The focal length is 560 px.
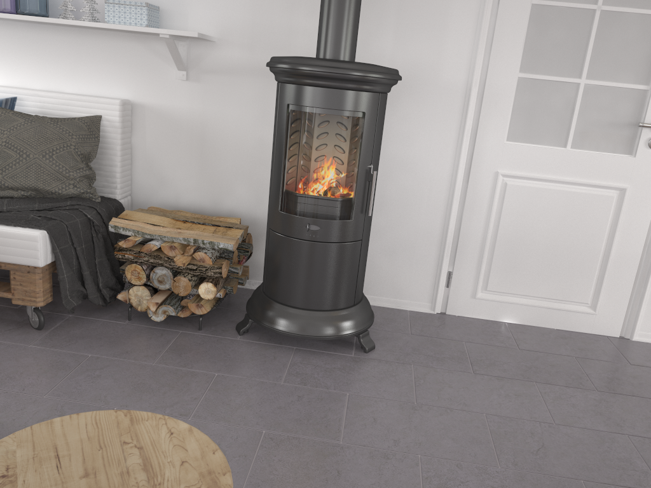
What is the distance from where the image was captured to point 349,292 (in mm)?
2417

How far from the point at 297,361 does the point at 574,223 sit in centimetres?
151

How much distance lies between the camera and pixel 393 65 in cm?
264

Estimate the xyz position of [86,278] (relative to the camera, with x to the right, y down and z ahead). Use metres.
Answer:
(-1.03, 0.15, 2.43)

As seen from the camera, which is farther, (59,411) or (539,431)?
(539,431)

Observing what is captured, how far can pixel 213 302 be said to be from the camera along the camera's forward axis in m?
2.52

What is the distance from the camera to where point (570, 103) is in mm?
2621

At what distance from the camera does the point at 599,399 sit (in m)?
2.25

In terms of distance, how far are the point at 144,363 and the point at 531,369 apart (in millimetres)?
1612

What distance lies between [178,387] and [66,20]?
5.54 feet

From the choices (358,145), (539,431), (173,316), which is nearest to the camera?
(539,431)

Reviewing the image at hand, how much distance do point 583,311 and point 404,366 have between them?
3.66ft

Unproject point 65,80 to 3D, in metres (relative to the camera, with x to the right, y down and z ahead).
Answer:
(-1.31, -0.82, 2.84)

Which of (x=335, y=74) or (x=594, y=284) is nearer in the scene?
(x=335, y=74)

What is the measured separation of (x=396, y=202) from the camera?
281cm

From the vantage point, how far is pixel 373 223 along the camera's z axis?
285 cm

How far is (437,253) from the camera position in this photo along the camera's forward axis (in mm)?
2861

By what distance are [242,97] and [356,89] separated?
0.83 meters

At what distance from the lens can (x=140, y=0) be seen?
8.83 feet

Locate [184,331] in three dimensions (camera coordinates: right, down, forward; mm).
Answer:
(-614, 381, 2460)

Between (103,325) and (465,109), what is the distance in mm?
1907

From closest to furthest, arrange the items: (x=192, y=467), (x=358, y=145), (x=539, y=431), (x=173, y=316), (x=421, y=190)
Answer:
1. (x=192, y=467)
2. (x=539, y=431)
3. (x=358, y=145)
4. (x=173, y=316)
5. (x=421, y=190)

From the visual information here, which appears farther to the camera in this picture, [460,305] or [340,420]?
[460,305]
